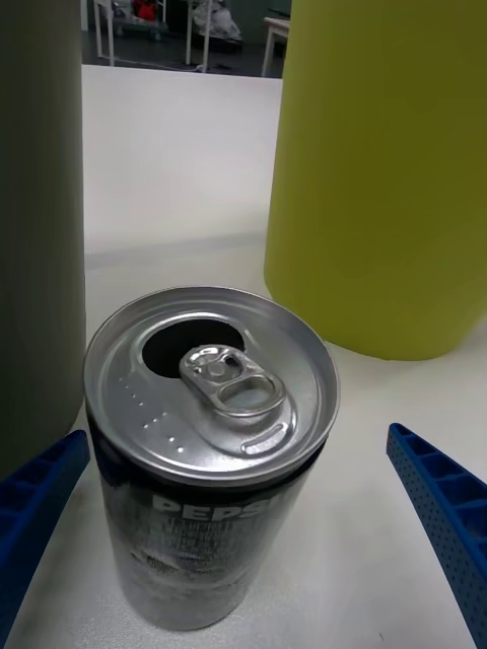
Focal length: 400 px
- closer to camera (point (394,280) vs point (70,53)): point (70,53)
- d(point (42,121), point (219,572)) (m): 0.116
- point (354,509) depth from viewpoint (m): 0.173
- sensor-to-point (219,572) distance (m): 0.096
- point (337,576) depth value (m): 0.151
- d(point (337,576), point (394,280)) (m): 0.140
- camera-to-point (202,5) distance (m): 3.632
